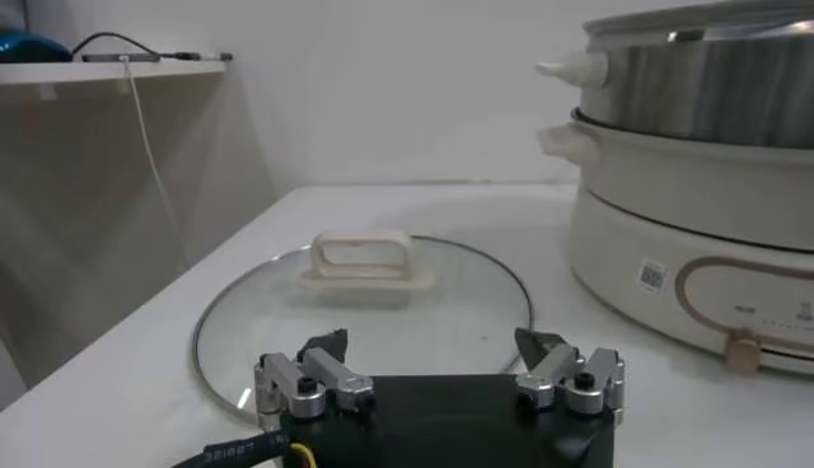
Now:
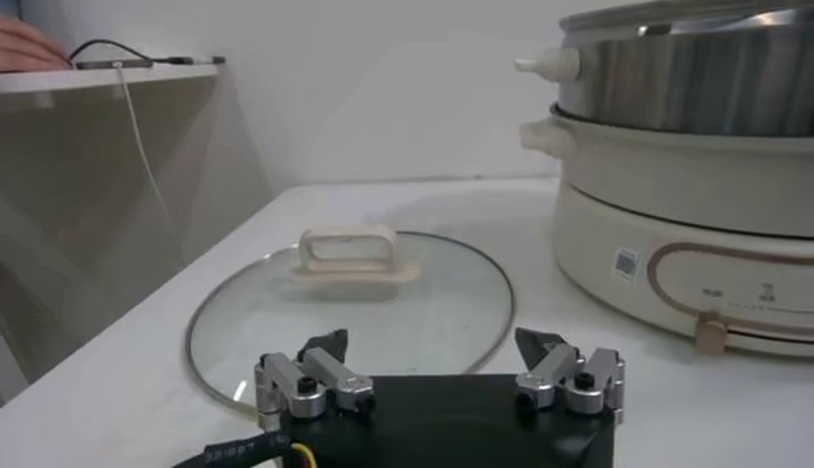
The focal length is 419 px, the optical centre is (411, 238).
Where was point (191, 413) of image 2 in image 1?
[198, 425]
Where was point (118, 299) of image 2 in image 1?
[118, 297]
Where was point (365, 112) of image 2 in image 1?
[374, 113]
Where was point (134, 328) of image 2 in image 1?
[137, 331]
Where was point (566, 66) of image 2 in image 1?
[593, 71]
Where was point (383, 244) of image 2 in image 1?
[397, 250]
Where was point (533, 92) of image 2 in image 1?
[546, 96]
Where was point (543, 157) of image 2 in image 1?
[554, 162]
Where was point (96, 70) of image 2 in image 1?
[102, 63]
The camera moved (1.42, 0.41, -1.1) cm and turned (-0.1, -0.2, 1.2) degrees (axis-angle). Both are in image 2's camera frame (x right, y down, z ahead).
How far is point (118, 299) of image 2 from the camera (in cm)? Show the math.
In image 1: (118, 297)
Lens distortion: small
Without the rotation = (118, 297) rotated by (0.1, 0.2, -1.2) degrees = (122, 302)
Disparity in x = 122 - 118 = 4 px, too small to triangulate
Depth by eye ≈ 92.6 cm
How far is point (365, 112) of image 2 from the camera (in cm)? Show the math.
In image 1: (374, 113)
Lens distortion: small
Without the rotation = (374, 113) rotated by (0.1, 0.2, -1.2) degrees = (373, 113)
Disparity in x = 373 - 365 = 8 px, too small to triangulate
Depth by eye ≈ 68.5 cm
